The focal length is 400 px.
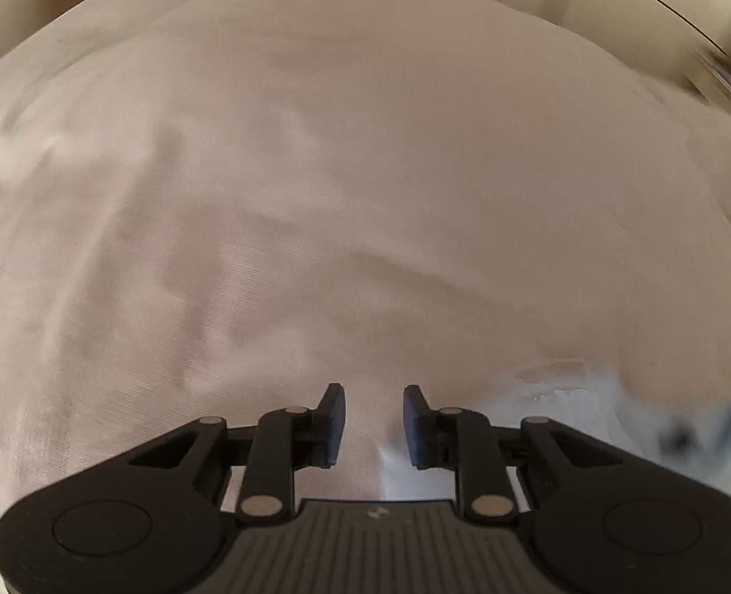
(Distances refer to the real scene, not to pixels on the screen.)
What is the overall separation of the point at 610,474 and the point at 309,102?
283 millimetres

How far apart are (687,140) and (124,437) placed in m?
0.815

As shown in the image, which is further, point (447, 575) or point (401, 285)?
point (401, 285)

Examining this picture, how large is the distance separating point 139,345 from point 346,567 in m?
0.168

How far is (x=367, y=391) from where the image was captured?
206 mm

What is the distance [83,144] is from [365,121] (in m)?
0.214

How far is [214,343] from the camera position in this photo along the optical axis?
7.29 inches

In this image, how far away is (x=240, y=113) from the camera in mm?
242

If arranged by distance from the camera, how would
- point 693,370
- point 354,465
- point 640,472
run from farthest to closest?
1. point 693,370
2. point 354,465
3. point 640,472

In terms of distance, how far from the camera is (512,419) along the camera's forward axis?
21.3 centimetres

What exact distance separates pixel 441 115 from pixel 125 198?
0.250 metres

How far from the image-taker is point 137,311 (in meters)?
0.179

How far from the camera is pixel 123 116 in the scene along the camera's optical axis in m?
0.228

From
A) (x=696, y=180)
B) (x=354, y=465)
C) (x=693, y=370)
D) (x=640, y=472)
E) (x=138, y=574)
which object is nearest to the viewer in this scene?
(x=138, y=574)

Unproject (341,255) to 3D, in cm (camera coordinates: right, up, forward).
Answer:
(-1.4, 2.4, 22.4)

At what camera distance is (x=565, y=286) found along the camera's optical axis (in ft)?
0.880

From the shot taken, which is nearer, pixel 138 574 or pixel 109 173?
pixel 138 574

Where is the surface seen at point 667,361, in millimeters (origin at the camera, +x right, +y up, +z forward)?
(262, -56, 261)

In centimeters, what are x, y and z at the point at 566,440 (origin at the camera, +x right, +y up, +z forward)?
(4.9, -3.5, 8.1)

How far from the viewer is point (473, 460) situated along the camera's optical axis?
0.075 m

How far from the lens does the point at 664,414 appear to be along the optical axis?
23.7 centimetres

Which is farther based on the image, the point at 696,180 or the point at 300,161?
the point at 696,180

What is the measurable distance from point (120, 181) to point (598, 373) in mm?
352
